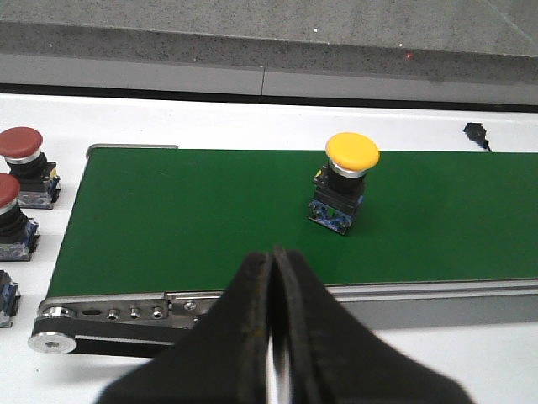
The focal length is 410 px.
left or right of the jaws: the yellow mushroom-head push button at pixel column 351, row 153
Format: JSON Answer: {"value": "right"}
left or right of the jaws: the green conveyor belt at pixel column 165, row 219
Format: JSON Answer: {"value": "left"}
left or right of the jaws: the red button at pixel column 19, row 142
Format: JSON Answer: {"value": "left"}
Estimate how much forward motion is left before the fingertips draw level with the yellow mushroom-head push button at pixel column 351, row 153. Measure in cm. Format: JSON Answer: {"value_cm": 19.3}
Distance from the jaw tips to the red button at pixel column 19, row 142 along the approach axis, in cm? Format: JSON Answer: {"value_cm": 25.5}
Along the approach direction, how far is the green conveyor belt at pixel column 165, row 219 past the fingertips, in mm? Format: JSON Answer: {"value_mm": 200}
